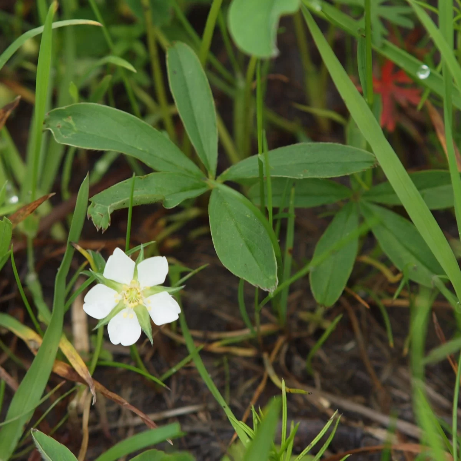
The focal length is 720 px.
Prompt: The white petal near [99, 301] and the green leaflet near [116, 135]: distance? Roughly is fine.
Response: Straight line: 4 cm.

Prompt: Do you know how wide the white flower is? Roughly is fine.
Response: About 2 cm across.

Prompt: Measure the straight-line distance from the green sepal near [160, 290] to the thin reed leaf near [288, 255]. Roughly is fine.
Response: Roughly 3 cm in a straight line.

